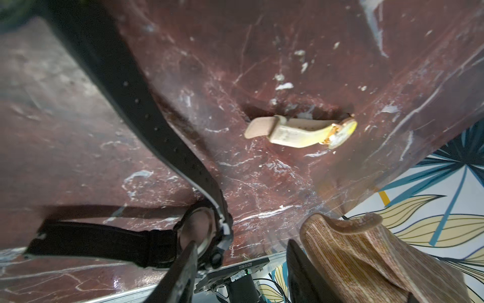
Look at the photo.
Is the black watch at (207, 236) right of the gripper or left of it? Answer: Should be left.
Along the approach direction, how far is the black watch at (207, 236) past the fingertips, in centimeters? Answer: 2.1 cm ahead.
